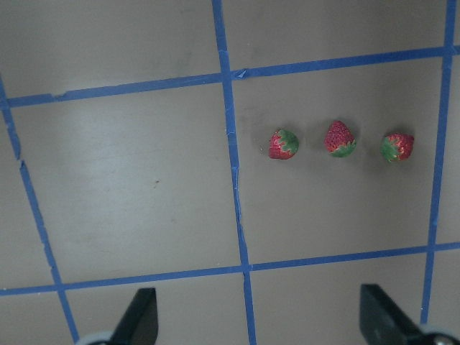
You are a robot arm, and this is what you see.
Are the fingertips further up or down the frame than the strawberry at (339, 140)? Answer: The fingertips are further down in the frame.
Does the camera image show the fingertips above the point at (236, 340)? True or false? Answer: True.
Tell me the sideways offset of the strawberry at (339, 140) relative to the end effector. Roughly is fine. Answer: My estimate is 10 centimeters to the right.
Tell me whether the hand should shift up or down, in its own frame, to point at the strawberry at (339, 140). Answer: Move up.
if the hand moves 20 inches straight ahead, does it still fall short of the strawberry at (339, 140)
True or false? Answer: False
